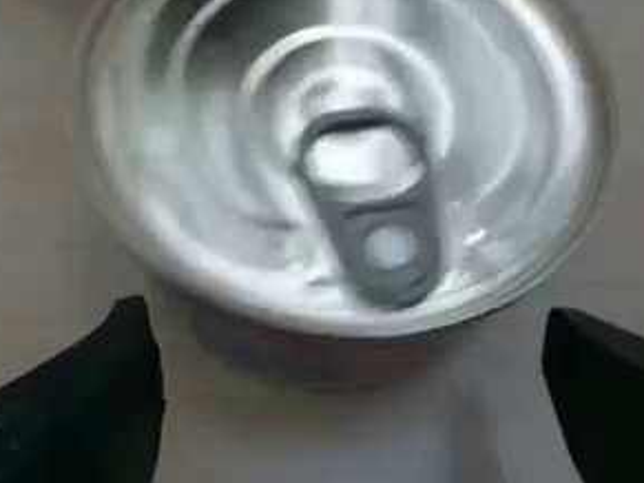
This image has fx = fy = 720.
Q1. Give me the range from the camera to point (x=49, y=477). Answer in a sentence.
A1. Point (x=49, y=477) appears at a camera distance of 6.6 cm.

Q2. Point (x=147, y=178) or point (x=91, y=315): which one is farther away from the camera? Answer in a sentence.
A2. Comparing point (x=91, y=315) and point (x=147, y=178), the more distant object is point (x=91, y=315).

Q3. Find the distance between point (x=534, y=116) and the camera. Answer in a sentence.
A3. The depth of point (x=534, y=116) is 11.0 cm.

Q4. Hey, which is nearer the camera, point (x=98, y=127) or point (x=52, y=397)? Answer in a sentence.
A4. Looking at point (x=98, y=127) and point (x=52, y=397), the camera sits closer to point (x=52, y=397).

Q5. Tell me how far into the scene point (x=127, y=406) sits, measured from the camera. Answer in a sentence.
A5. Point (x=127, y=406) has a depth from the camera of 8.5 cm.

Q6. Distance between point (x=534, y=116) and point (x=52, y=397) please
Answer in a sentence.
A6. Measured in 3D, the distance from point (x=534, y=116) to point (x=52, y=397) is 7.9 cm.

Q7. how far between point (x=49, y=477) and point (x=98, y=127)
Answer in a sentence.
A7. Between point (x=49, y=477) and point (x=98, y=127), the distance is 5.2 cm.

